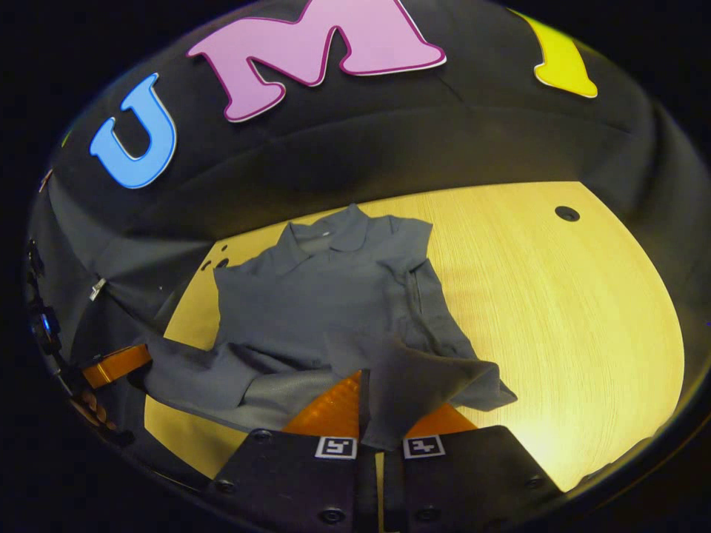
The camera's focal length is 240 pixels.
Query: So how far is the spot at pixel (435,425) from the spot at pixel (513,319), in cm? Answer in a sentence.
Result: Measured point to point, the spot at pixel (435,425) and the spot at pixel (513,319) are 24.9 centimetres apart.
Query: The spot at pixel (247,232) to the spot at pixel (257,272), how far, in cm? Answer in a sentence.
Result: The vector from the spot at pixel (247,232) to the spot at pixel (257,272) has a length of 25.1 centimetres.
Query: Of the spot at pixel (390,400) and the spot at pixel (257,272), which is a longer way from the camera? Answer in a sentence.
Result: Between the spot at pixel (390,400) and the spot at pixel (257,272), the more distant from the lens is the spot at pixel (257,272).
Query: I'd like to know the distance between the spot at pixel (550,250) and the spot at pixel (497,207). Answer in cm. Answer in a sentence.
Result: The distance of the spot at pixel (550,250) from the spot at pixel (497,207) is about 16.4 centimetres.
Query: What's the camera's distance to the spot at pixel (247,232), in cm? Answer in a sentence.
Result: Relative to the camera, the spot at pixel (247,232) sits at a depth of 67.9 centimetres.
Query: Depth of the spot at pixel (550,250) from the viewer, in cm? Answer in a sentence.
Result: The spot at pixel (550,250) is at a depth of 29.9 centimetres.
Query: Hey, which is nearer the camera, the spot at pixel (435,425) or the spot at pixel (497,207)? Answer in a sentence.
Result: Weighing the spot at pixel (435,425) against the spot at pixel (497,207) for camera distance, the nearer is the spot at pixel (435,425).
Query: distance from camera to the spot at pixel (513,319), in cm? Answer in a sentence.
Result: The camera sees the spot at pixel (513,319) at a depth of 25.4 centimetres.
